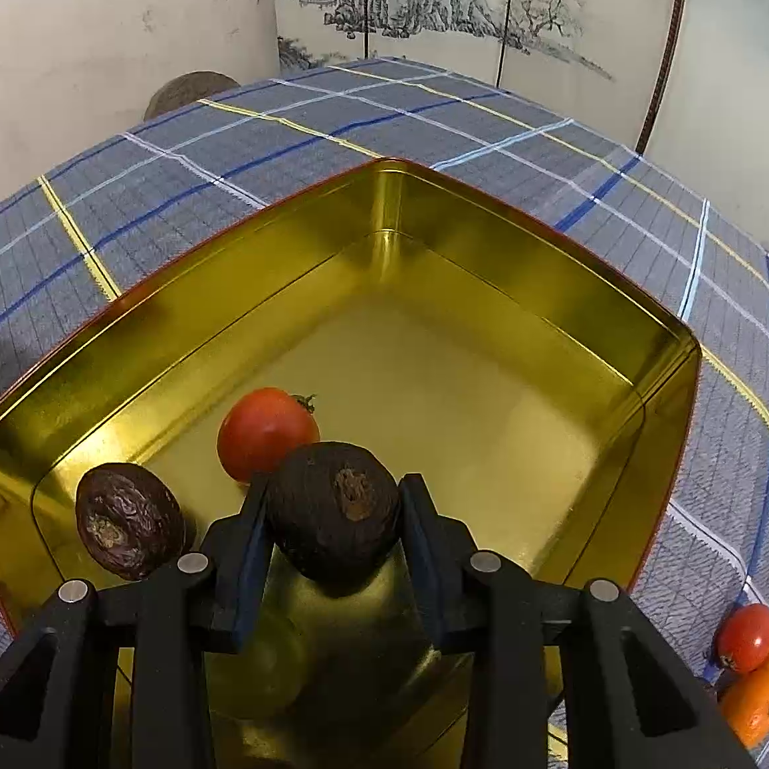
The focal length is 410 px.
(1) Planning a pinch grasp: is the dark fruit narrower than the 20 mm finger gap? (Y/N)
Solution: N.
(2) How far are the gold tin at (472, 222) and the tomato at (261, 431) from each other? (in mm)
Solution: Roughly 137 mm.
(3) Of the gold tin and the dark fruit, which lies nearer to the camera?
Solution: The dark fruit.
